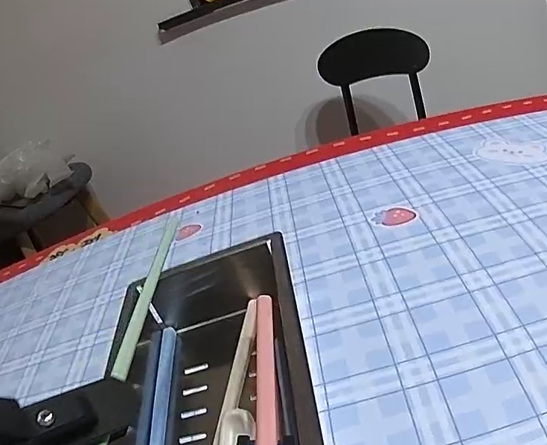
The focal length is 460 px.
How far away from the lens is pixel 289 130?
1.205m

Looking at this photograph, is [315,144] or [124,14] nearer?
[124,14]

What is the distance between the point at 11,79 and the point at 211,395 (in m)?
1.185

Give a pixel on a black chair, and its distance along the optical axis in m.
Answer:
(374, 59), 0.939 m

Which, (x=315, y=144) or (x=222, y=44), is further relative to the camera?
(x=315, y=144)

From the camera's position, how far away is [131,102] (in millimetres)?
1133

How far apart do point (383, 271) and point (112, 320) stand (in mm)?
195

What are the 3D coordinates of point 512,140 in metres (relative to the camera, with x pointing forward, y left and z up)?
(0.370, -0.212, 0.084)

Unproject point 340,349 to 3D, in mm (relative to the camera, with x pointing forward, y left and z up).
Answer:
(221, -34, -63)

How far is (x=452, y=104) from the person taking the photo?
1.186 m

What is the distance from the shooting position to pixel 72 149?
1.168m

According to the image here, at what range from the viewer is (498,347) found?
18.8 cm

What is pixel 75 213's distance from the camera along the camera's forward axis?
1.191 m

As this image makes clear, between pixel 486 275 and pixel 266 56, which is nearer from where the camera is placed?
pixel 486 275

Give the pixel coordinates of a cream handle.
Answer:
(240, 357)

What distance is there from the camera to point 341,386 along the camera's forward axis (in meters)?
0.199

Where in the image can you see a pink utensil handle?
[264,387]

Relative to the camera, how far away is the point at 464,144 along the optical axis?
38.6cm

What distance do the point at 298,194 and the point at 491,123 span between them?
0.210m

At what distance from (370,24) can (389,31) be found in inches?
8.26
